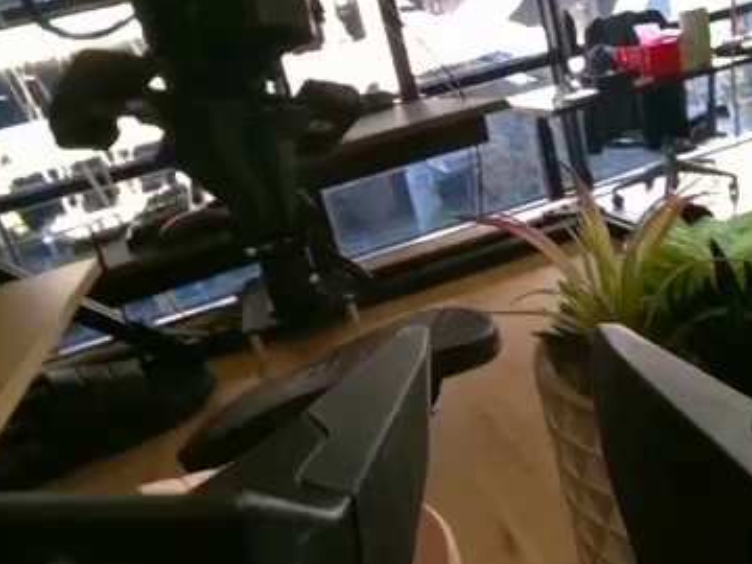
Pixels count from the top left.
The off-center distance of the small potted green plant from the gripper centerline is 8 centimeters to the right.
The forward offset of the small potted green plant from the gripper's fingertips along the approach axis is 12 centimeters.
